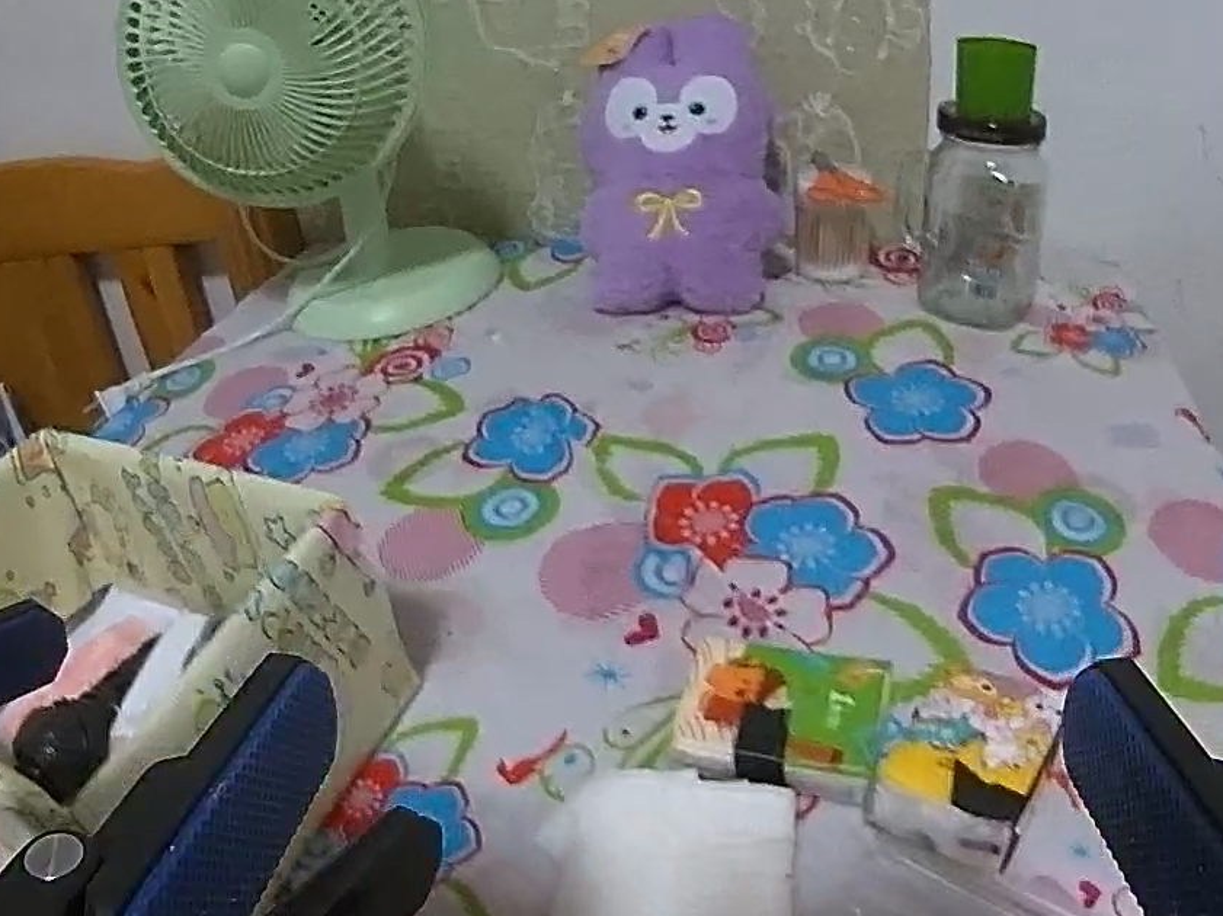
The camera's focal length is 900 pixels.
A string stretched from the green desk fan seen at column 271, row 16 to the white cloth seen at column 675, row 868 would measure 491 mm.
